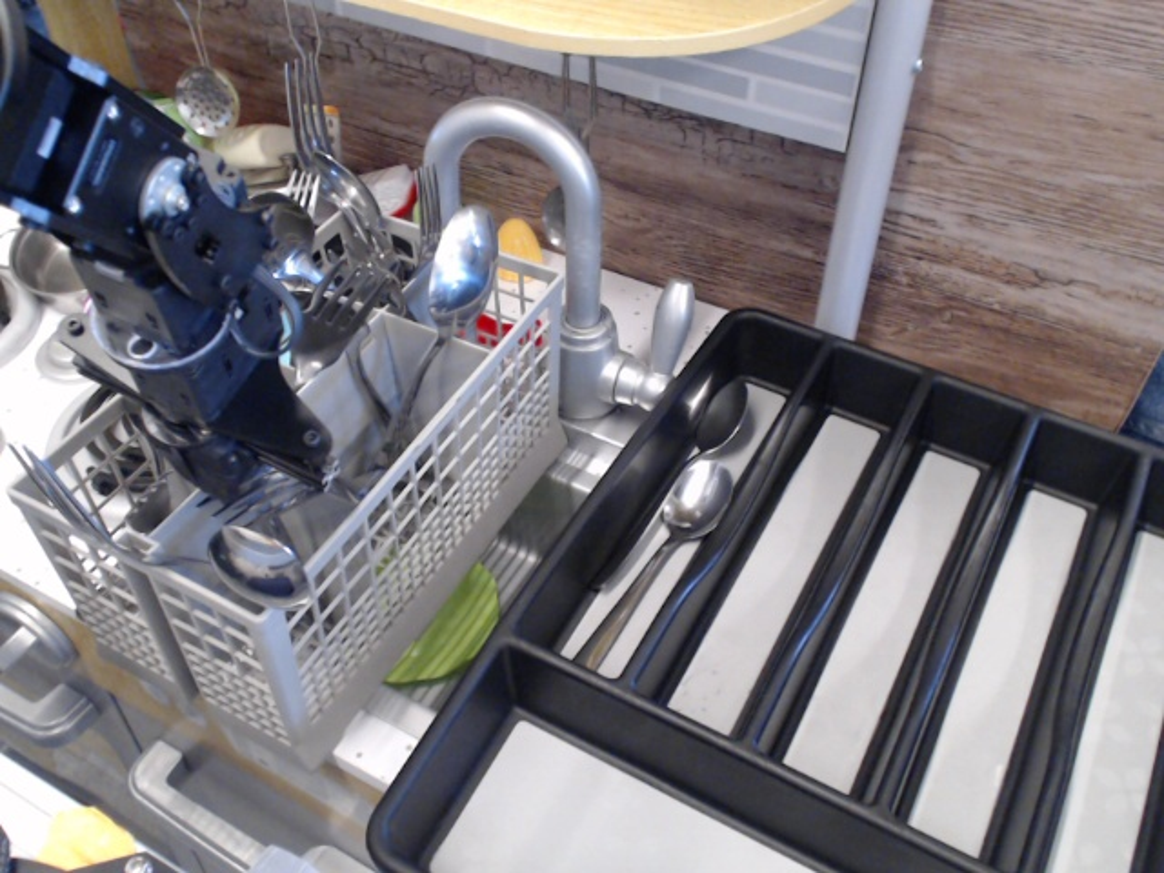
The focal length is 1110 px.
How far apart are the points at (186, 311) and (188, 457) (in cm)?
10.5
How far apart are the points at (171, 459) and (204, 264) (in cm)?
12.7
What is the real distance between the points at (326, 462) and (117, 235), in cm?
13.4
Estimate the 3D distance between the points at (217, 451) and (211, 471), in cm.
1.8
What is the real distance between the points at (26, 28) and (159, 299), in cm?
10.6
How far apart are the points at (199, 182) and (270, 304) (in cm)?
9.0
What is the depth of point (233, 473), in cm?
38.5
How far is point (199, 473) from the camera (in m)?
0.420
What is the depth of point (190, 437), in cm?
39.9
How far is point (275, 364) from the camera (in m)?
0.376
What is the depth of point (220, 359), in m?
0.348
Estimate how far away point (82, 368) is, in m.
0.391
